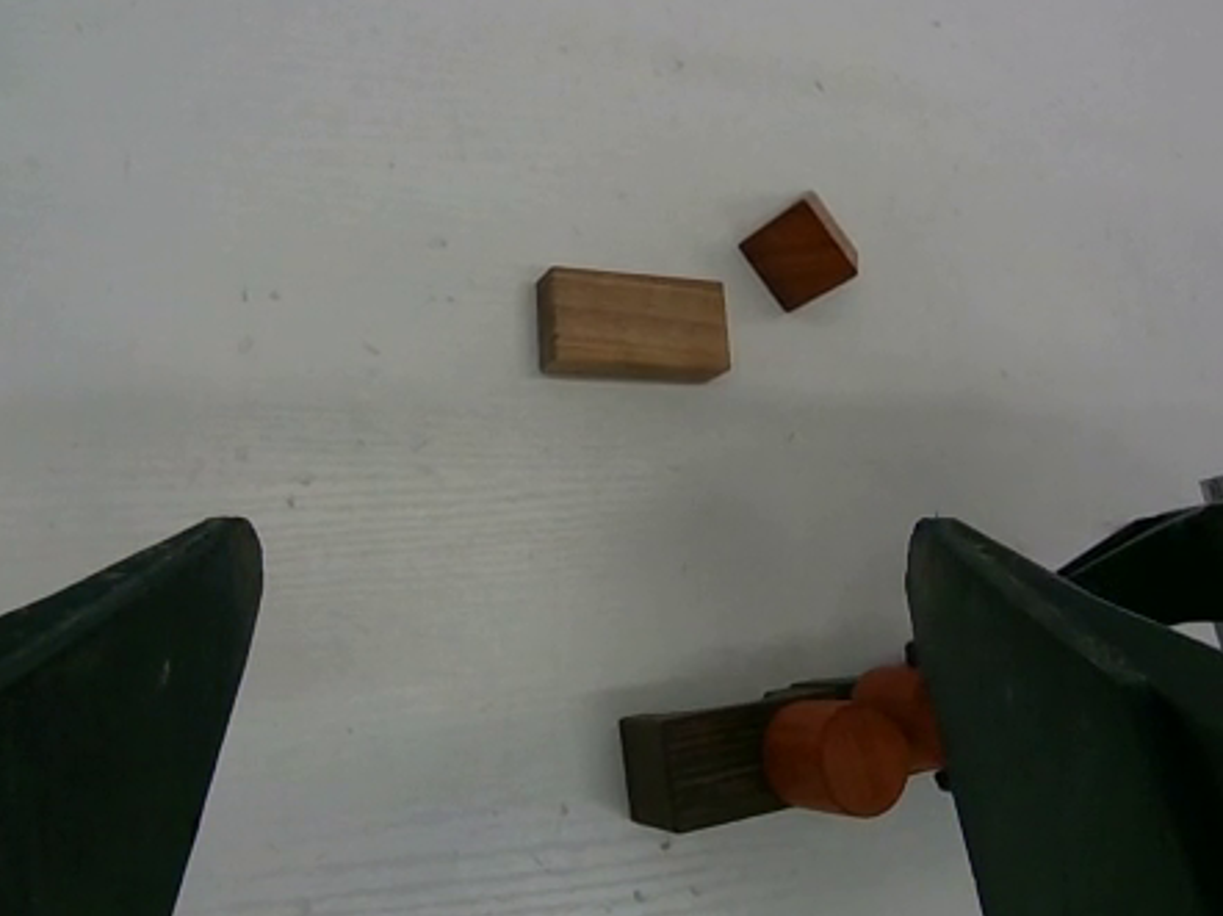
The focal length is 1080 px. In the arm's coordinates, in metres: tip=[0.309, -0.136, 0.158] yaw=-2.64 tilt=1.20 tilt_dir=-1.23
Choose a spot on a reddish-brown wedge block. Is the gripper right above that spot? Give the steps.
Reddish-brown wedge block: at (801, 253)
Spot straight below the gripper: (363, 683)
Gap right in the image ≈ 0.131 m
Gap up in the image ≈ 0.143 m
Image right, in the arm's axes = (cos(yaw), sin(yaw)) = (cos(-2.64), sin(-2.64)) = (-0.877, -0.481)
Image up, in the arm's axes = (-sin(yaw), cos(yaw)) = (0.481, -0.877)
Move = gap right × image right + gap up × image up = 0.131 × (-0.877, -0.481) + 0.143 × (0.481, -0.877) = (-0.046, -0.188) m
Target = tip + move = (0.309, -0.136) + (-0.046, -0.188) = (0.263, -0.324) m
Distance to move = √((-0.046)² + (-0.188)²) = 0.194 m
Lined up (within 0.02 m)? 0.194 ≥ 0.02, so no
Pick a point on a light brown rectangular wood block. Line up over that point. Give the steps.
Light brown rectangular wood block: at (610, 325)
Spot straight below the gripper: (363, 683)
Gap right in the image ≈ 0.063 m
Gap up in the image ≈ 0.107 m
Image right, in the arm's axes = (cos(yaw), sin(yaw)) = (cos(-2.64), sin(-2.64)) = (-0.877, -0.481)
Image up, in the arm's axes = (-sin(yaw), cos(yaw)) = (0.481, -0.877)
Move = gap right × image right + gap up × image up = 0.063 × (-0.877, -0.481) + 0.107 × (0.481, -0.877) = (-0.004, -0.124) m
Target = tip + move = (0.309, -0.136) + (-0.004, -0.124) = (0.305, -0.260) m
Distance to move = √((-0.004)² + (-0.124)²) = 0.124 m
Lined up to begin with (within 0.02 m)? 0.124 ≥ 0.02, so no
